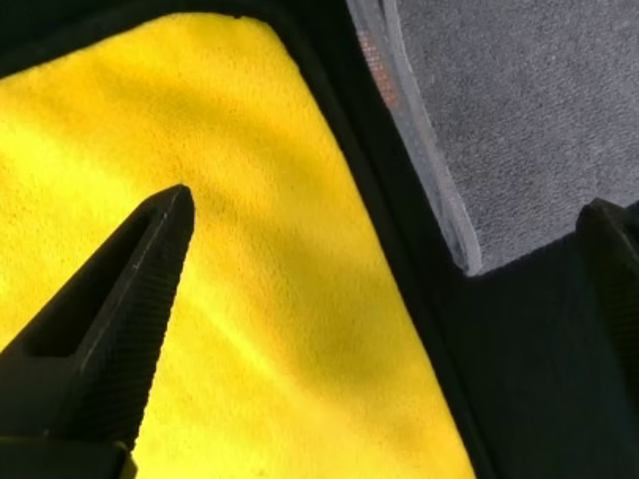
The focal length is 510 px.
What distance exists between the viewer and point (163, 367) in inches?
8.13

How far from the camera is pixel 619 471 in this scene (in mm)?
232

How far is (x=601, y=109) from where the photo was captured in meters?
0.191

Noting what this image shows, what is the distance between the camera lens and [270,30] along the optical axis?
0.628 feet

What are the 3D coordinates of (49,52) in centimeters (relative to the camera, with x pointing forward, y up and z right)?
(18.6, 6.7, -9.6)

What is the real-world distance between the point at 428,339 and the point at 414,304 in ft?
0.055

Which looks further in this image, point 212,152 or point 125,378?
point 212,152

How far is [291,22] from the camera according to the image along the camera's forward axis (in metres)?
0.192

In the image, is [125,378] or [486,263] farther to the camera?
[486,263]

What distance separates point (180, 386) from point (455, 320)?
0.386 ft

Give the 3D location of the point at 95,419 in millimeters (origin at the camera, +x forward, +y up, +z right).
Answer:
(77, -27, -34)

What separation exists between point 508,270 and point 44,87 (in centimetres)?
19.4

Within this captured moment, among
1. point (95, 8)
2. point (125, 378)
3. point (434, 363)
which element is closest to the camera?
point (125, 378)

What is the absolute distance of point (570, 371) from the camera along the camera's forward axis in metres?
0.223

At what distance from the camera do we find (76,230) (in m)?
0.196

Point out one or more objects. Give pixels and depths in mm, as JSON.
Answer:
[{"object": "yellow towel", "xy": [76, 177], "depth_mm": 192}, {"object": "grey towel", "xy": [581, 81], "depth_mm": 189}]

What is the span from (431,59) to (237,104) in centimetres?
7.3

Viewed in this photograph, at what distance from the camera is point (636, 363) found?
0.315 ft
